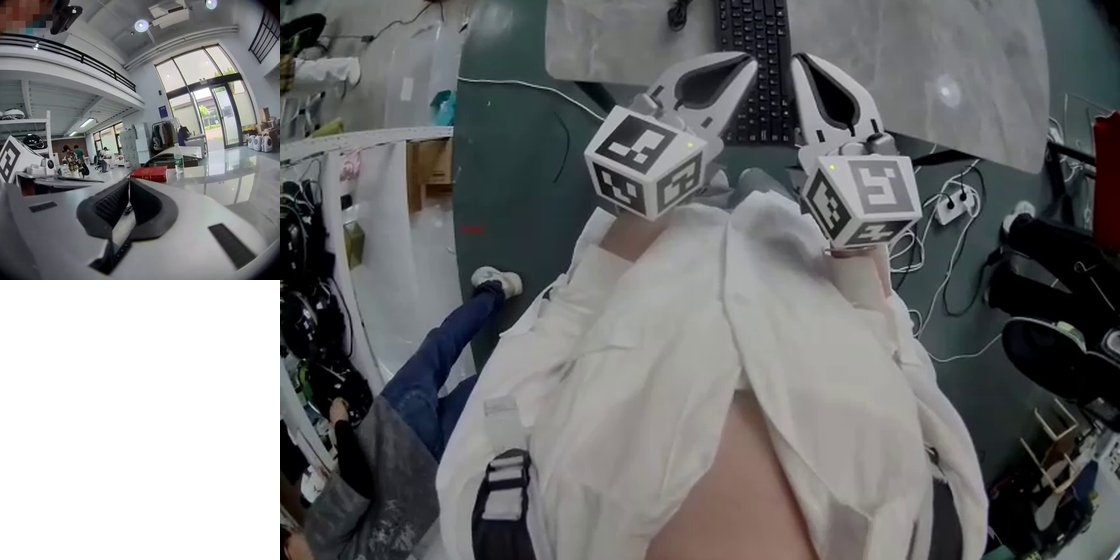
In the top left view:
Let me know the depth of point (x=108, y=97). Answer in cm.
Somewhere near 203.0cm.
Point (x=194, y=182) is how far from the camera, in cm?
It's 43.6cm away.
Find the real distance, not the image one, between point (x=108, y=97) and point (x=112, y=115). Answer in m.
That's roughly 2.381m.
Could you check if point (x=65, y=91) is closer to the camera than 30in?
No.
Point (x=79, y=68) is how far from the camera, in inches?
Depth: 42.3in.
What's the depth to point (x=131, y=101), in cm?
Close to 275.1cm.
